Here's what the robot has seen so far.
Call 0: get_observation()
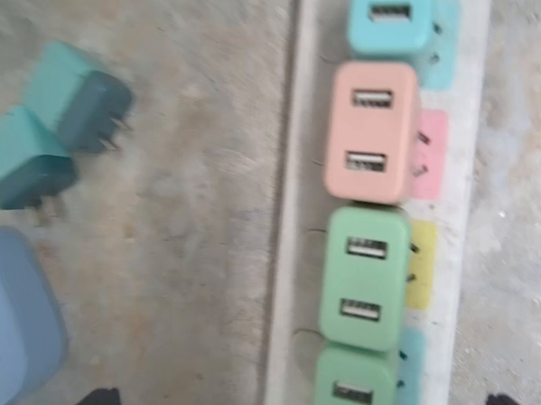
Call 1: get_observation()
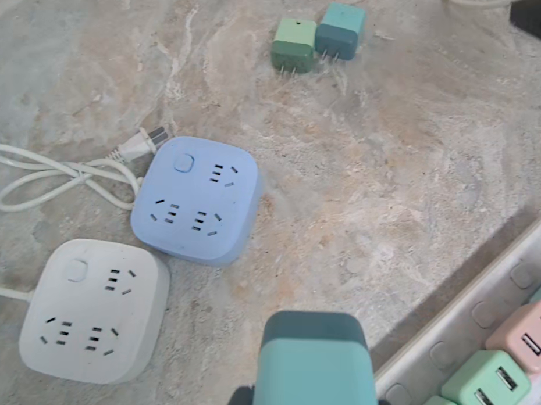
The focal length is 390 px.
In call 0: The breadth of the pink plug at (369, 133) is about 0.028 m.
